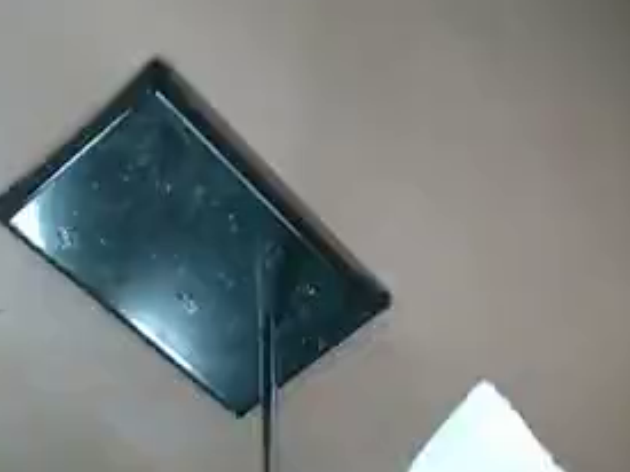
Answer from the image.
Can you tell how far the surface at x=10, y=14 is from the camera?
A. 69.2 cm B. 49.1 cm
B
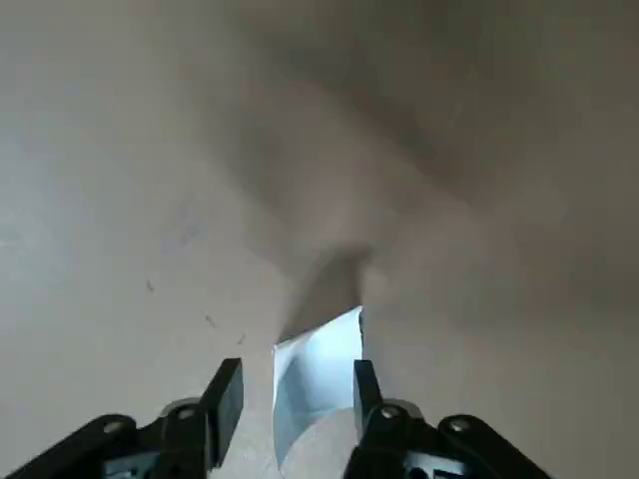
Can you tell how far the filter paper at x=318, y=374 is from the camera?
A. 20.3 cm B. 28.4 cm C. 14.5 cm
A
